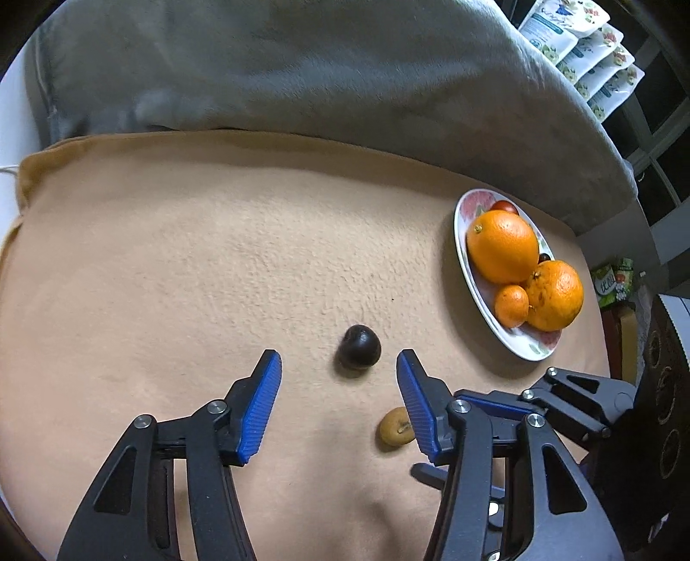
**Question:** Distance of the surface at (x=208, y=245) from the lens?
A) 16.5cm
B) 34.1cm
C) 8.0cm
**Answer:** A

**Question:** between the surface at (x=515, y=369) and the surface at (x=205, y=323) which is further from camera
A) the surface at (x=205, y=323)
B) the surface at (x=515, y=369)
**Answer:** B

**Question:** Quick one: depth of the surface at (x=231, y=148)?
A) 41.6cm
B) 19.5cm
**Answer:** B

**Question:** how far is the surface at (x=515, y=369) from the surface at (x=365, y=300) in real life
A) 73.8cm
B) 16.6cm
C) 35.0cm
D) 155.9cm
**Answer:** B

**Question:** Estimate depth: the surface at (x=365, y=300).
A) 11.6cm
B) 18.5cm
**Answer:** B

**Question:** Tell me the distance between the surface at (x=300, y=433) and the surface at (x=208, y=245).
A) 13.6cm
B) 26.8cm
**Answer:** A

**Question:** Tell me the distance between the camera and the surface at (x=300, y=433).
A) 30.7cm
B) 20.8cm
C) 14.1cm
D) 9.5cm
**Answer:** C

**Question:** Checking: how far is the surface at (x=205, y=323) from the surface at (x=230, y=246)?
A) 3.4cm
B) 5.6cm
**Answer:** B

